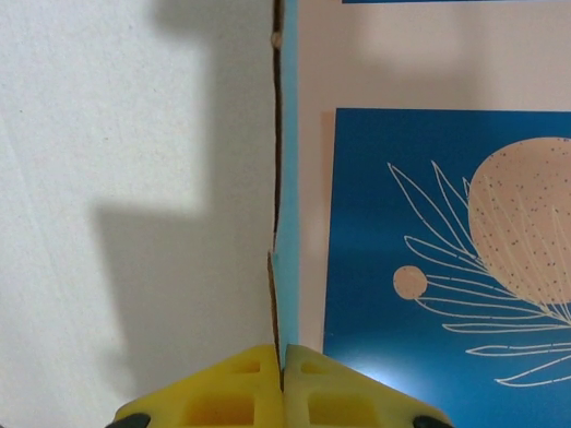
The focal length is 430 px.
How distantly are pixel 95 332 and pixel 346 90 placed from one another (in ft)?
1.188

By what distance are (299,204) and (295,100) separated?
119mm

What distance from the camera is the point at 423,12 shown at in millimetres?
482

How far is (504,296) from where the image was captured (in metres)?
0.448

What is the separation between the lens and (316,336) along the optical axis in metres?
0.466

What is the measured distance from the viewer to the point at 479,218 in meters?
0.457

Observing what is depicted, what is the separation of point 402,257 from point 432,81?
196 mm

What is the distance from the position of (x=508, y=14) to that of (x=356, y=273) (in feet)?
1.076

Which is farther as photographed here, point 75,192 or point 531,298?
point 531,298

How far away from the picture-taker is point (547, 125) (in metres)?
0.456

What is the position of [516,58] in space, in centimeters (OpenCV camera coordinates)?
(25.0, -16.8, 46.6)

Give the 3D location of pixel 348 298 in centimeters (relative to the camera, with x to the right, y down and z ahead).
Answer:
(6.8, 9.1, 46.6)

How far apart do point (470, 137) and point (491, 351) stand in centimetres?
22.6

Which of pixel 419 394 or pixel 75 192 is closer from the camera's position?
pixel 75 192

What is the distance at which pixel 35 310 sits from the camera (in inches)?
8.68

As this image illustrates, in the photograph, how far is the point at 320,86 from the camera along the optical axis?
489mm

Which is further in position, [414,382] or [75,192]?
[414,382]

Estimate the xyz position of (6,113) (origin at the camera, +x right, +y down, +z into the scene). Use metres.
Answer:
(-0.121, -0.044, 0.182)

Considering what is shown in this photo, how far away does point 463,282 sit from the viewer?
45.4 centimetres

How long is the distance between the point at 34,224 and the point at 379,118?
371 millimetres

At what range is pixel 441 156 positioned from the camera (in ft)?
1.533
